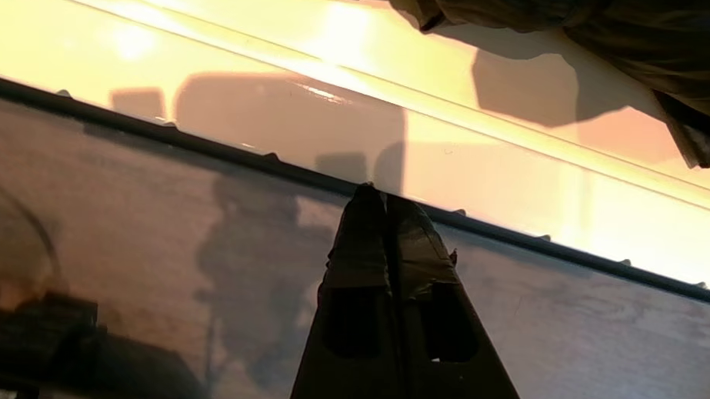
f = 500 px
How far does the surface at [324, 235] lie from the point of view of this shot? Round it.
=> The estimated depth of the surface at [324, 235] from the camera is 53 cm.
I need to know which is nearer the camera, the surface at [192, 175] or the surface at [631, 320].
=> Comparing the surface at [192, 175] and the surface at [631, 320], the smaller distance from the camera belongs to the surface at [192, 175].
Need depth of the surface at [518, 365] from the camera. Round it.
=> From where the picture was taken, the surface at [518, 365] is about 58 cm away.
